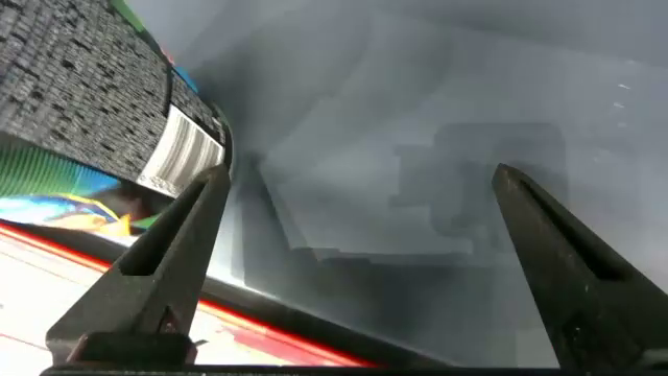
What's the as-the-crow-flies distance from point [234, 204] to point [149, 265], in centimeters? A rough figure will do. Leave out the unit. 6
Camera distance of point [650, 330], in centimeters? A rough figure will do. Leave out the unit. 7
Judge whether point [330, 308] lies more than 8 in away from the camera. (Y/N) N.
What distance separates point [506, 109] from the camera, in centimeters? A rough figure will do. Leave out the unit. 15
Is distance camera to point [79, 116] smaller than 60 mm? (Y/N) N.
